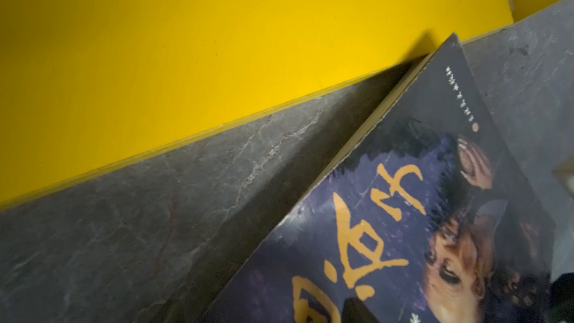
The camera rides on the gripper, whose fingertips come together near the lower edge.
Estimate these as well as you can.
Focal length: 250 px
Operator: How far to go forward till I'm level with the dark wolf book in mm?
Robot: 36 mm.
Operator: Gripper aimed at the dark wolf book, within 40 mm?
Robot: No.
